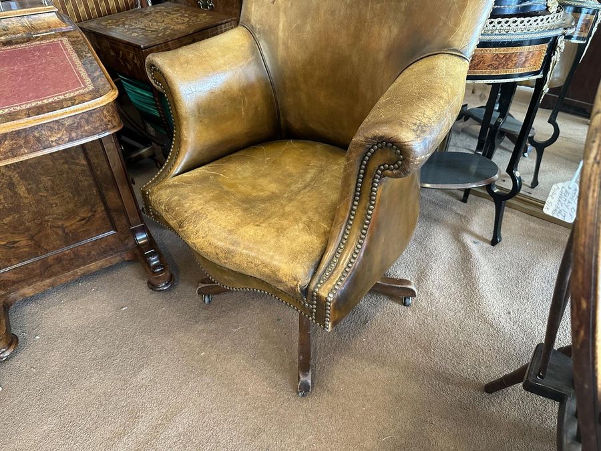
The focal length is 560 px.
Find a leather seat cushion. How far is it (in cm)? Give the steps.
Position in the image: (259, 210)
Endpoints: (159, 214), (336, 204)
Span in pixels = sqrt((336 - 159)^2 + (214 - 204)^2) = 177 px
Real span ≈ 46.3 cm
Depth = focal length * real span / span in pixels = 560 * 46.3 / 177 = 146.5 cm
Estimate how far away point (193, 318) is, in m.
1.822
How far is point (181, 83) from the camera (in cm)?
151.9
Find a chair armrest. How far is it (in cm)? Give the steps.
Position in the image: (386, 182)
Endpoints: (324, 322), (442, 55)
Span in pixels = sqrt((442 - 324)^2 + (322 - 55)^2) = 292 px
Real span ≈ 67.1 cm
Depth = focal length * real span / span in pixels = 560 * 67.1 / 292 = 128.7 cm
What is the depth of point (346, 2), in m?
1.540
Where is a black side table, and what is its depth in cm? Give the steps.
Position in the image: (503, 73)
Endpoints: (491, 243), (527, 17)
Span in pixels = sqrt((527 - 491)^2 + (243 - 17)^2) = 229 px
Real span ≈ 67.1 cm
Depth = focal length * real span / span in pixels = 560 * 67.1 / 229 = 164.1 cm
